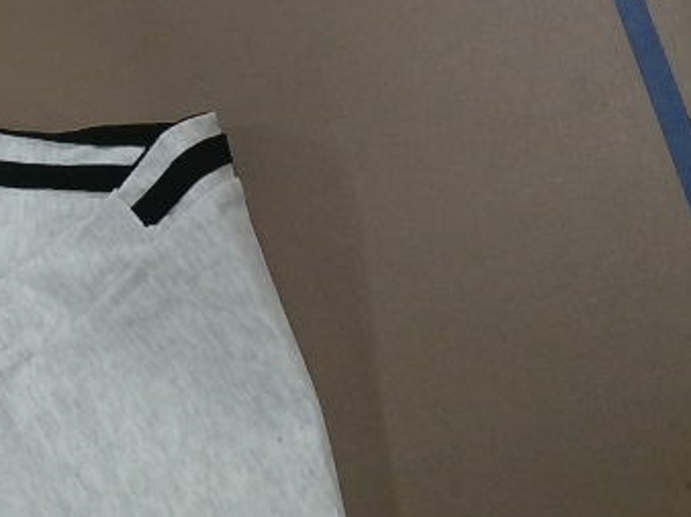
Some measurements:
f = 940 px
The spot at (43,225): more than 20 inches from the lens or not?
nope
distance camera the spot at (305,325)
~13.8 inches
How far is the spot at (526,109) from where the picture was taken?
~13.9 inches
